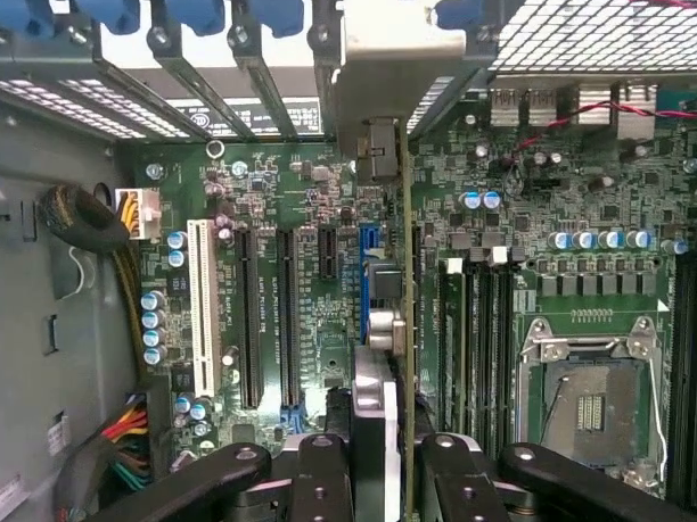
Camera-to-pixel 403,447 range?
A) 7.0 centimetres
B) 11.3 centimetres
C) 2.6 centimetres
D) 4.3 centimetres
B)

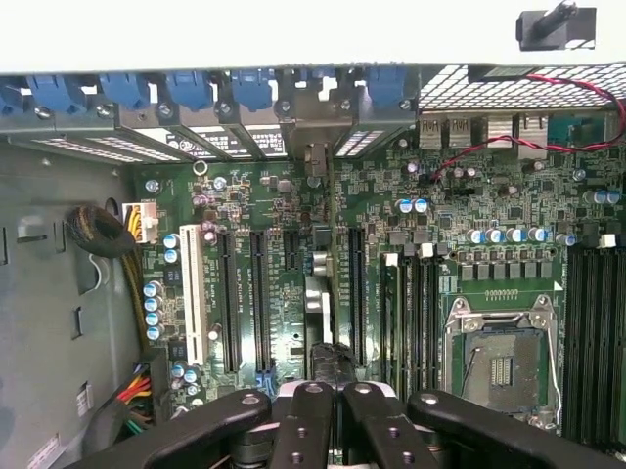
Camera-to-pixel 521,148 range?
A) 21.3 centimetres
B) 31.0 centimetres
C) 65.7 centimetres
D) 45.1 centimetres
A)

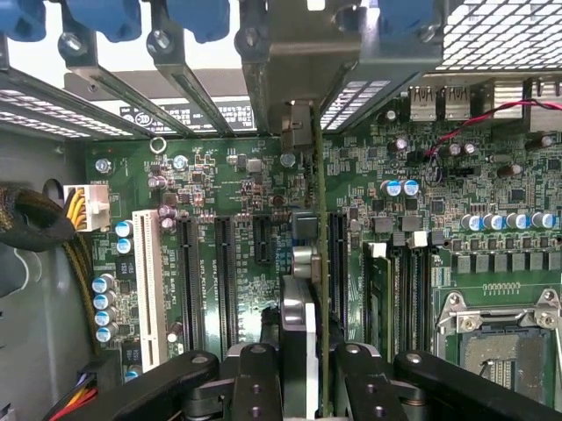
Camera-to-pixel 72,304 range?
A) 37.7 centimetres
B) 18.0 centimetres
B)

